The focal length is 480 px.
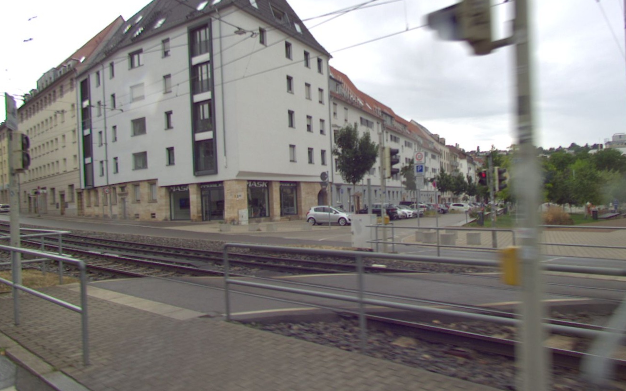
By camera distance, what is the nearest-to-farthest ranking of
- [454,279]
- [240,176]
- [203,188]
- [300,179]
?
[454,279] < [240,176] < [203,188] < [300,179]

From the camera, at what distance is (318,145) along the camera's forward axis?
47599 millimetres

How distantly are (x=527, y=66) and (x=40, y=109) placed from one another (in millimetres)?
76811

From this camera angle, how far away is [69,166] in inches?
2279

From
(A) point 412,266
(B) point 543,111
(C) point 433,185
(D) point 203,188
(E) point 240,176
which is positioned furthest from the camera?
(D) point 203,188

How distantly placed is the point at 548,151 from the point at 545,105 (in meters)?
0.22

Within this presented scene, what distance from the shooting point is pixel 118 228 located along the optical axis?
39.7 meters

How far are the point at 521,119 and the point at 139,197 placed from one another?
150 feet

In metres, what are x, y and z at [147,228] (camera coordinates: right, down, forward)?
(-13.58, 2.62, 39.44)

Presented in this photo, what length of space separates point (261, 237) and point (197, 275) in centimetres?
1750

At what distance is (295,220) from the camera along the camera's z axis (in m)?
44.4

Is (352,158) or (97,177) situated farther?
(97,177)

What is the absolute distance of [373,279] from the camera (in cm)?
1101

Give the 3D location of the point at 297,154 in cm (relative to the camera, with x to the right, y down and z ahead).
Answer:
(-140, -366, 4397)

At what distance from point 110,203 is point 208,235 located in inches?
919

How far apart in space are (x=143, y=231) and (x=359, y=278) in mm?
28847

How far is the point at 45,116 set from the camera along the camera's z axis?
214ft

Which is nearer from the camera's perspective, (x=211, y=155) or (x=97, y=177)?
(x=211, y=155)

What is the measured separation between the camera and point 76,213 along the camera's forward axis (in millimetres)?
56643

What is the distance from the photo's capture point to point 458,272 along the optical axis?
37.2 feet

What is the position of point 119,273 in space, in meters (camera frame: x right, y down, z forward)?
(-4.86, 1.91, 12.03)

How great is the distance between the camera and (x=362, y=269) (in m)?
12.3

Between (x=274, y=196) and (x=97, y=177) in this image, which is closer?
(x=274, y=196)
